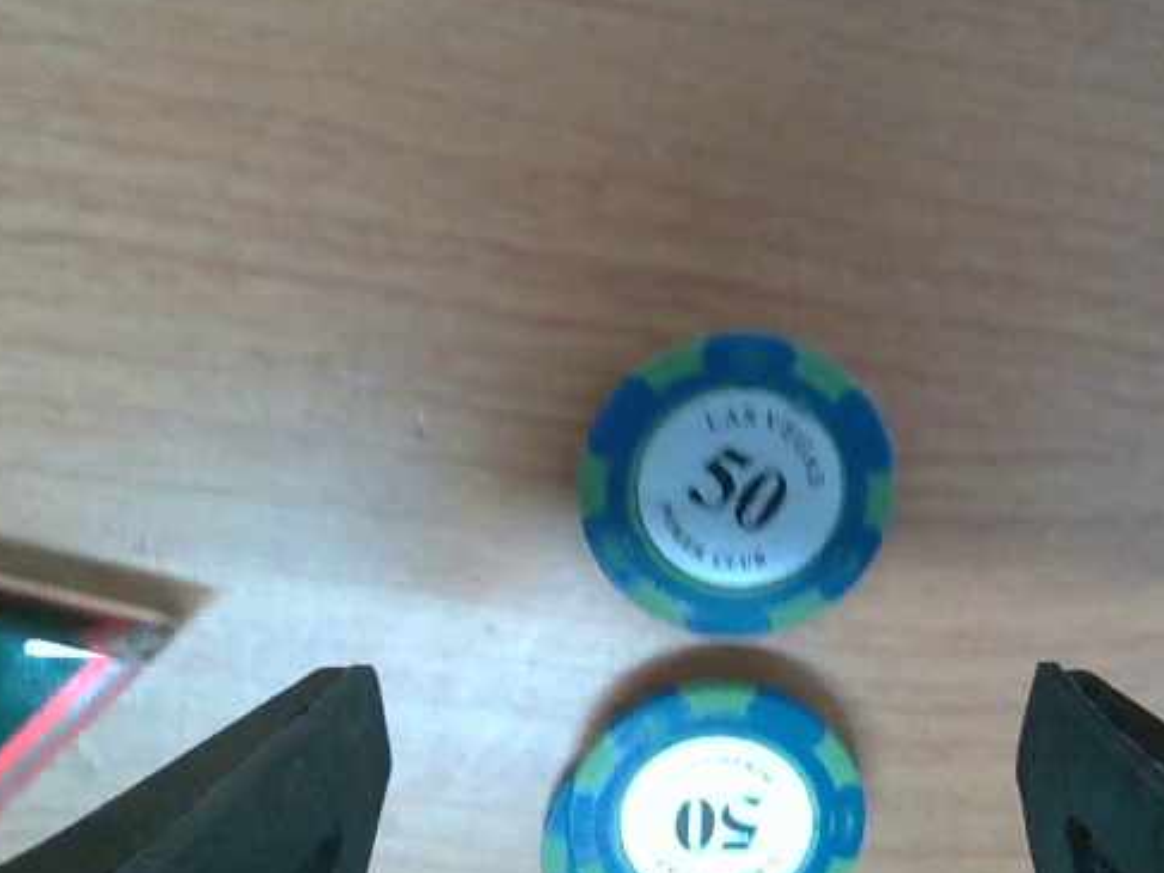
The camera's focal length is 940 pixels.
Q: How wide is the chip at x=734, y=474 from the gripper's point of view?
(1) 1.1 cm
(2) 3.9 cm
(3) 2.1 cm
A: (2) 3.9 cm
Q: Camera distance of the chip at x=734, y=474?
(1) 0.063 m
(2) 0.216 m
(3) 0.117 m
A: (3) 0.117 m
